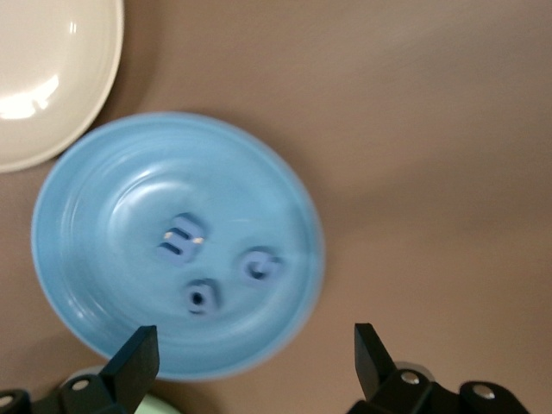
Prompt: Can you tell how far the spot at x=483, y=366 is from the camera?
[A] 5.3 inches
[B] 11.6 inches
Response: B

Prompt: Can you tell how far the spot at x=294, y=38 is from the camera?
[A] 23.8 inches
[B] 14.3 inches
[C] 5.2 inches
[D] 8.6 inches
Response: D

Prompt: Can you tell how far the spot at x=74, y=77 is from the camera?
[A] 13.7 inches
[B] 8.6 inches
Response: B

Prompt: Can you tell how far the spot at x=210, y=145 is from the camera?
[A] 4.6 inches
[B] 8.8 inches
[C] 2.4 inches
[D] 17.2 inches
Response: B

